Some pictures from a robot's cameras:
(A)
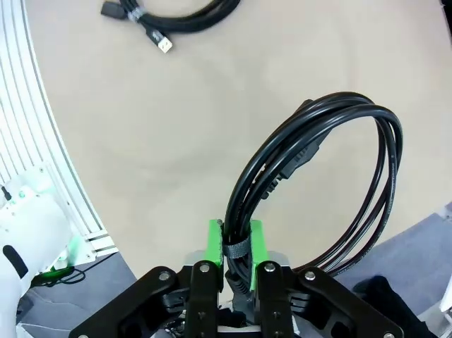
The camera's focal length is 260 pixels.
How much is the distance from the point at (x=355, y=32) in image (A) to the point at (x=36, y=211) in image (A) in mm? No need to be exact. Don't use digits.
Five hundred ninety-nine millimetres.
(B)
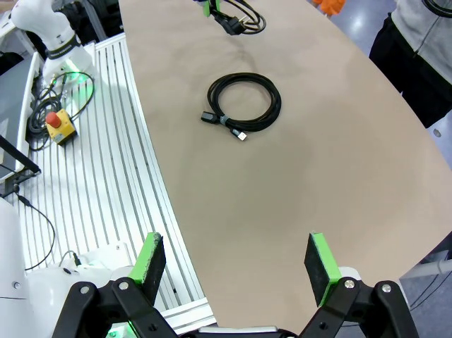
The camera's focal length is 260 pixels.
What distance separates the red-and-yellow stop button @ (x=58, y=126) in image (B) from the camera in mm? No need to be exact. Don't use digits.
Six hundred twenty-two millimetres.
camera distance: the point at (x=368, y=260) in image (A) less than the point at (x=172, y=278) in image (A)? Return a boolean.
False
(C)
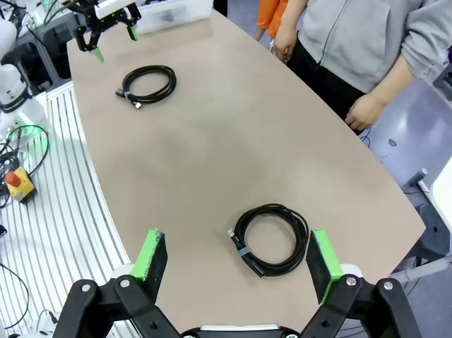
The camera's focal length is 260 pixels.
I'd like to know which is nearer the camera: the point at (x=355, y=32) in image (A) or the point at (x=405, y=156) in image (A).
The point at (x=355, y=32) in image (A).
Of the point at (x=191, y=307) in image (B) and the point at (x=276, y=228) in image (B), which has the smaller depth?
The point at (x=276, y=228) in image (B).
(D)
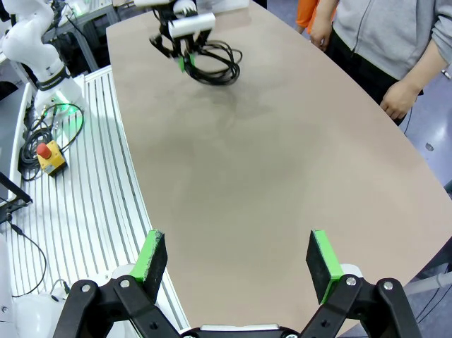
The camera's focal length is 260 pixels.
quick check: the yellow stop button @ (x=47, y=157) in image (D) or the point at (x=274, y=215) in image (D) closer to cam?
The point at (x=274, y=215) in image (D).
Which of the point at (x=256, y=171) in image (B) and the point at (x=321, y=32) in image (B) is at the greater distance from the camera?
The point at (x=321, y=32) in image (B).
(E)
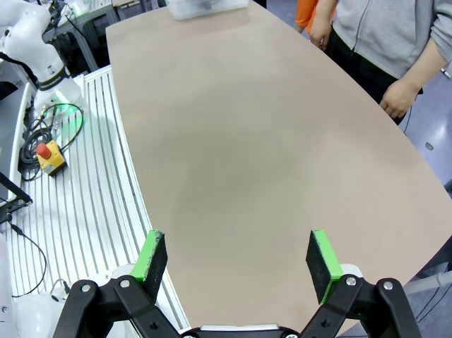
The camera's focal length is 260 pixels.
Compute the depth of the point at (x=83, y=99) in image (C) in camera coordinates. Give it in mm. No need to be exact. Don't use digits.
Six hundred nine millimetres.
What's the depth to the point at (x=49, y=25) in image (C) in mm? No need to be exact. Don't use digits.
One thousand two hundred fifteen millimetres.
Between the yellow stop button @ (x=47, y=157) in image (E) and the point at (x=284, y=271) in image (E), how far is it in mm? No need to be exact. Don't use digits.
Seven hundred one millimetres.
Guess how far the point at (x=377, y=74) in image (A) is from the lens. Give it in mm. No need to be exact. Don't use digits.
Two hundred sixty-six millimetres.
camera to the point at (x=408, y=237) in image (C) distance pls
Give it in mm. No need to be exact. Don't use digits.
Four hundred seventy-one millimetres.
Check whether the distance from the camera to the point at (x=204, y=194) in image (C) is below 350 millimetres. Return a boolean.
False
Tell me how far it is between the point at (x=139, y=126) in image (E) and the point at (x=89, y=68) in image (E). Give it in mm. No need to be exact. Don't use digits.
One thousand seven hundred sixty-nine millimetres.
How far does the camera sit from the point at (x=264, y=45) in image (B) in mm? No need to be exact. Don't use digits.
Five hundred eighty-three millimetres.
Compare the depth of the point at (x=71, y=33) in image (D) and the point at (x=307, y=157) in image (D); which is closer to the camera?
The point at (x=307, y=157) in image (D).
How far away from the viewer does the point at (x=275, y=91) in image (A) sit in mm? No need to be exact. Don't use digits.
Two hundred seventy-one millimetres.
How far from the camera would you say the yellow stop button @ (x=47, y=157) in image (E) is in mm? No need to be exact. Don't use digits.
Six hundred twenty-four millimetres.
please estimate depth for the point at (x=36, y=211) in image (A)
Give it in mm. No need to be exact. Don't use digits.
Three hundred ninety-seven millimetres.
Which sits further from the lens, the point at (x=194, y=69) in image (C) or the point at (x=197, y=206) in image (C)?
The point at (x=194, y=69) in image (C).
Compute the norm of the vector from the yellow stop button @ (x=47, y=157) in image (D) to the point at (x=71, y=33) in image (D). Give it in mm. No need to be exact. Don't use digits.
Two thousand one hundred thirty-five millimetres.
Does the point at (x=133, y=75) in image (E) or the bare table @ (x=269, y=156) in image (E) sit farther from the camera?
The point at (x=133, y=75) in image (E).
